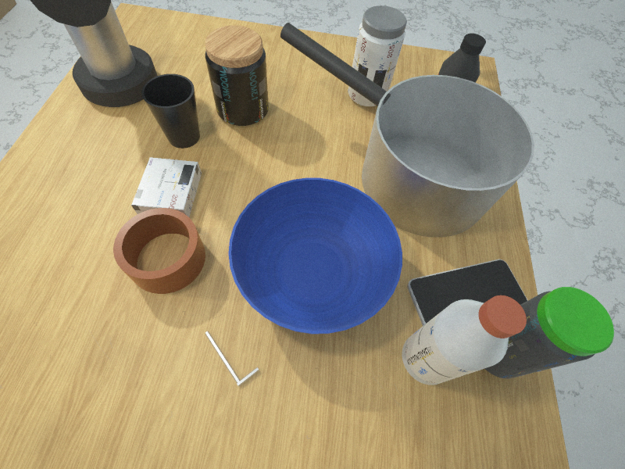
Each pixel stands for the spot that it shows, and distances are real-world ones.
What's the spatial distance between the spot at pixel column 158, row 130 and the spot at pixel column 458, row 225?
That's roughly 47.7 centimeters.
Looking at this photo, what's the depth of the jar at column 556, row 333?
Its depth is about 30.0 centimeters.
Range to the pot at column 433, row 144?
I'd say 58.5 centimeters.
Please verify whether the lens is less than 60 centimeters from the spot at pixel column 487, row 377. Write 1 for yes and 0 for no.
1
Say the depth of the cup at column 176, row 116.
That's 48.9 centimeters.
